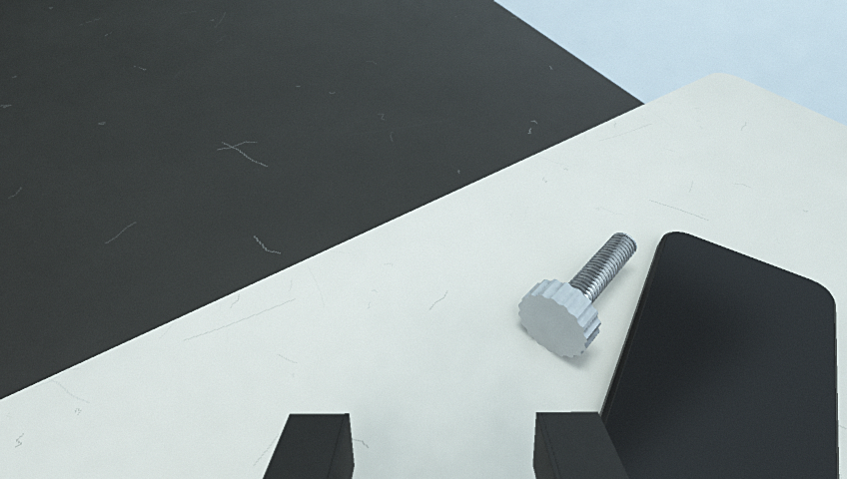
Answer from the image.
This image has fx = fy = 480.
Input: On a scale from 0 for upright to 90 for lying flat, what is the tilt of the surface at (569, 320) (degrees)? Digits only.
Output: 0
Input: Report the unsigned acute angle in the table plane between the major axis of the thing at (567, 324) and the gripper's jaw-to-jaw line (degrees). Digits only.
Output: 48
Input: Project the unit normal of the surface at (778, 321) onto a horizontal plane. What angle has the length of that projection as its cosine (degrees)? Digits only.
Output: 90
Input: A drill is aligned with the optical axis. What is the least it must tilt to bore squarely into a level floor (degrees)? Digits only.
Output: 43
